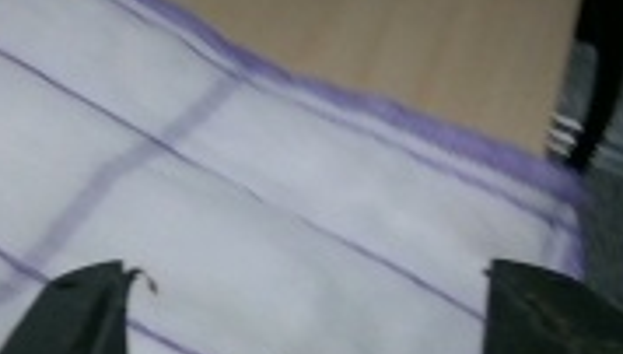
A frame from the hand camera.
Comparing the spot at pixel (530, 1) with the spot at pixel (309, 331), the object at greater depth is the spot at pixel (530, 1).
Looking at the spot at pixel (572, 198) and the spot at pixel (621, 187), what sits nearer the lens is the spot at pixel (572, 198).
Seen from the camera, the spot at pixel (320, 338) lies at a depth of 6.2 in.
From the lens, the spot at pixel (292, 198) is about 7.2 in away.
